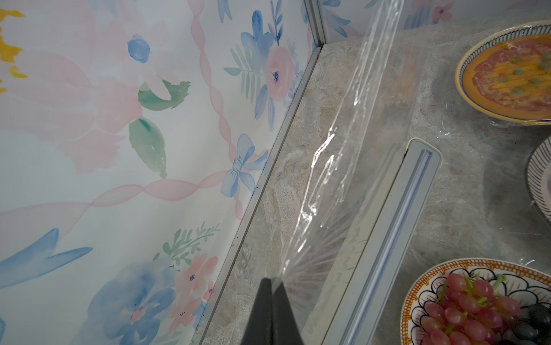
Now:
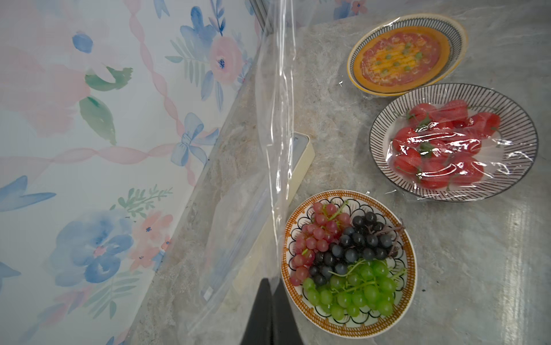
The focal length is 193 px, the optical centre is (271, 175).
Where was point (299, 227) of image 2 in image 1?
[420, 304]
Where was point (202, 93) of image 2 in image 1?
[256, 110]
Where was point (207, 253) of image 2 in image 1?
hidden
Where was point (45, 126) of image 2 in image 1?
[86, 159]
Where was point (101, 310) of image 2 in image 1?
out of view
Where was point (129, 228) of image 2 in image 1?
[172, 280]
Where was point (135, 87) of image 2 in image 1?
[191, 105]
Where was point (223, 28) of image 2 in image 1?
[280, 36]
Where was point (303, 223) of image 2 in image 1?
[425, 299]
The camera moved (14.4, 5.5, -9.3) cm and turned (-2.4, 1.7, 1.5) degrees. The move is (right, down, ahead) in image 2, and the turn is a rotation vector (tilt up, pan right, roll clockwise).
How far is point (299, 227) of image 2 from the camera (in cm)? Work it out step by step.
Match in image 1: (420, 304)
Lens distortion: small, but non-square pixels can throw off triangulation
Depth by eye ≈ 36.2 cm
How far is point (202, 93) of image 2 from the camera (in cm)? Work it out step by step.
Match in image 1: (256, 110)
Lens distortion: small
With the camera's turn undone = (256, 110) rotated by (2.4, -1.7, -1.5) degrees = (248, 101)
Shift in x = 248 - 202 = 46 px
Pixels from centre = 248 - 271 = -23 px
Depth = (focal length · move right - pixels from centre · move ahead) / shift = (193 · 14.4 - (-23) · (-9.3)) / 46 = (2779.2 - 213.9) / 46 = 2565.3 / 46 = 55.8 cm
